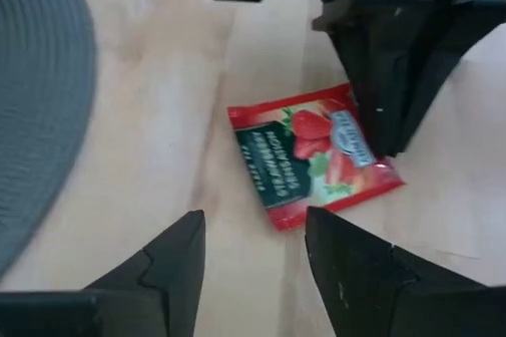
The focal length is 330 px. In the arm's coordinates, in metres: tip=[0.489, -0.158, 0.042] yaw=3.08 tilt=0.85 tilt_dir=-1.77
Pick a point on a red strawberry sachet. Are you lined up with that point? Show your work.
Red strawberry sachet: pixel (313, 155)
Going straight down, the gripper lands at: (232, 245)
Error right in the picture ≈ 0.039 m
Error up in the picture ≈ 0.044 m
Picture right, in the arm's axes = (cos(yaw), sin(yaw)) = (cos(3.08), sin(3.08)) = (-0.998, 0.062)
Picture up, in the arm's axes = (-sin(yaw), cos(yaw)) = (-0.062, -0.998)
Move = error right × picture right + error up × picture up = 0.039 × (-0.998, 0.062) + 0.044 × (-0.062, -0.998) = (-0.042, -0.041) m
Target = tip + move = (0.489, -0.158) + (-0.042, -0.041) = (0.447, -0.199) m
Length of the move = √((-0.042)² + (-0.041)²) = 0.059 m
Lined up (within 0.02 m)? 0.059 ≥ 0.02, so no
